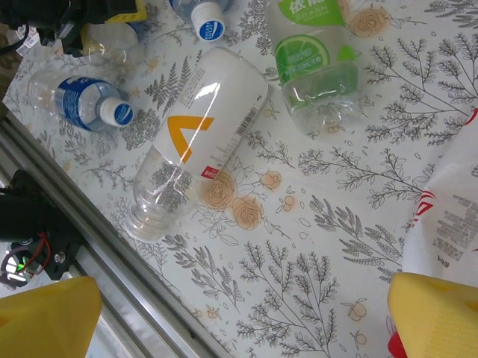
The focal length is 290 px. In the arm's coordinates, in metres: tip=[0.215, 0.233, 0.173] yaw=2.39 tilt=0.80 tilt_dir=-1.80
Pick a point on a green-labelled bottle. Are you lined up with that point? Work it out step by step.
Green-labelled bottle: at (314, 67)
Going straight down, the gripper lands at: (334, 263)
Gap right in the picture ~ 0.009 m (measured parallel to the ground, though from here the point appears left of the landing spot)
Gap up in the picture ~ 0.137 m
Picture right, in the arm's axes = (cos(yaw), sin(yaw)) = (cos(2.39), sin(2.39)) = (-0.731, 0.683)
Picture up, in the arm's axes = (-sin(yaw), cos(yaw)) = (-0.683, -0.731)
Move = gap right * picture right + gap up * picture up = 0.009 * (-0.731, 0.683) + 0.137 * (-0.683, -0.731) = (-0.100, -0.094) m
Target = tip + move = (0.215, 0.233) + (-0.100, -0.094) = (0.115, 0.139) m
Length of the move = sqrt((-0.100)**2 + (-0.094)**2) = 0.137 m
Lined up (within 0.02 m)? 0.137 >= 0.02, so no
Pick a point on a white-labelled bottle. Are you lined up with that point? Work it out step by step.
White-labelled bottle: at (198, 142)
Going straight down, the gripper lands at: (334, 263)
Gap right in the picture ~ -0.087 m
Gap up in the picture ~ 0.098 m
Picture right, in the arm's axes = (cos(yaw), sin(yaw)) = (cos(2.39), sin(2.39)) = (-0.731, 0.683)
Picture up, in the arm's axes = (-sin(yaw), cos(yaw)) = (-0.683, -0.731)
Move = gap right * picture right + gap up * picture up = -0.087 * (-0.731, 0.683) + 0.098 * (-0.683, -0.731) = (-0.003, -0.131) m
Target = tip + move = (0.215, 0.233) + (-0.003, -0.131) = (0.212, 0.102) m
Length of the move = sqrt((-0.003)**2 + (-0.131)**2) = 0.131 m
Lined up (within 0.02 m)? 0.131 >= 0.02, so no
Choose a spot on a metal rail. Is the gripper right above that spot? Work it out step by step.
Metal rail: at (89, 224)
Going straight down, the gripper lands at: (334, 263)
Gap right in the picture ~ -0.300 m
Gap up in the picture ~ 0.047 m
Picture right, in the arm's axes = (cos(yaw), sin(yaw)) = (cos(2.39), sin(2.39)) = (-0.731, 0.683)
Picture up, in the arm's axes = (-sin(yaw), cos(yaw)) = (-0.683, -0.731)
Move = gap right * picture right + gap up * picture up = -0.300 * (-0.731, 0.683) + 0.047 * (-0.683, -0.731) = (0.187, -0.239) m
Target = tip + move = (0.215, 0.233) + (0.187, -0.239) = (0.402, -0.006) m
Length of the move = sqrt(0.187**2 + (-0.239)**2) = 0.303 m
Lined up (within 0.02 m)? 0.303 >= 0.02, so no
